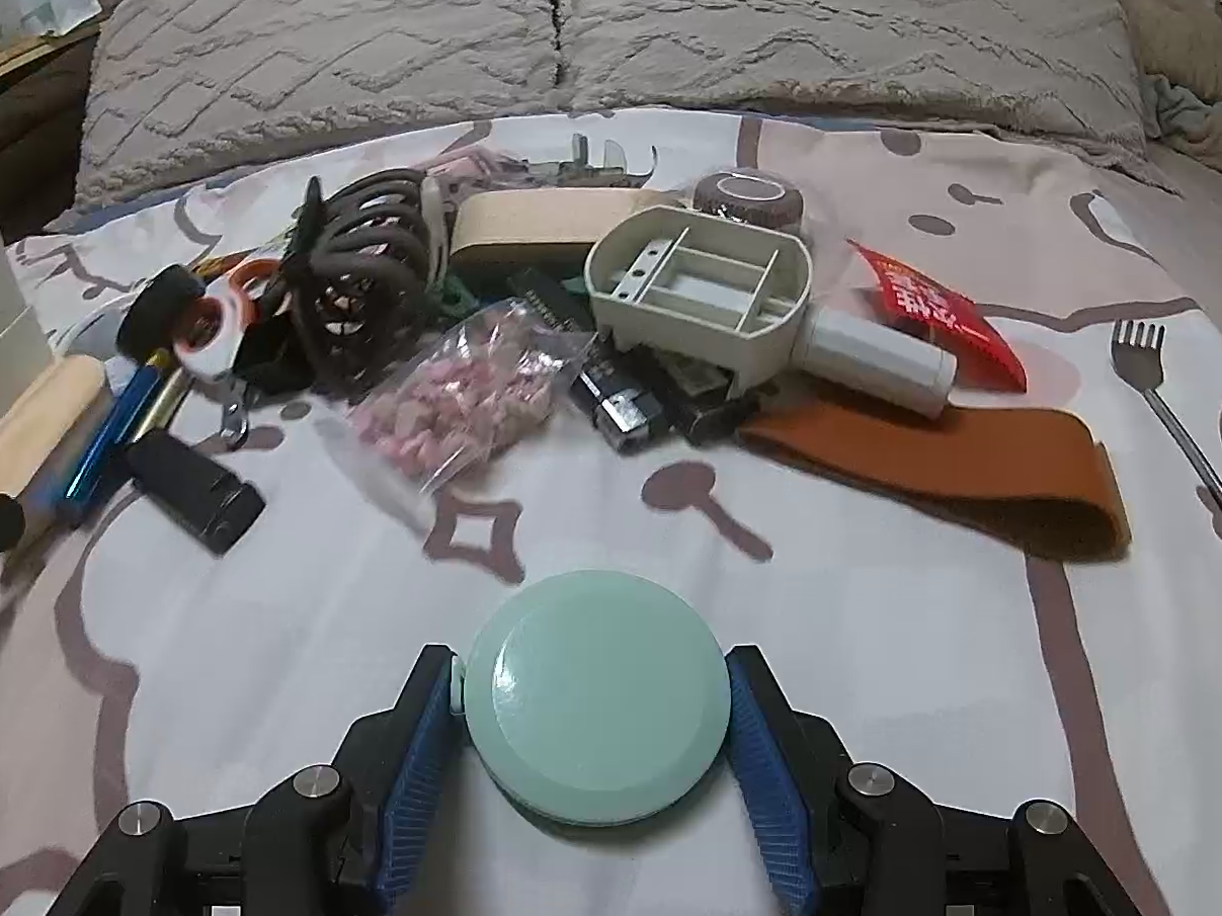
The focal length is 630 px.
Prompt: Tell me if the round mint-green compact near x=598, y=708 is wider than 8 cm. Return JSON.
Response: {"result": false}

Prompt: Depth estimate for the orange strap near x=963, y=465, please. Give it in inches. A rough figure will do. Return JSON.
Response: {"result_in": 5}

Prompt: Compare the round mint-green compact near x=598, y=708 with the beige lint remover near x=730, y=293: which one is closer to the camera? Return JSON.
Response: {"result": "round mint-green compact"}

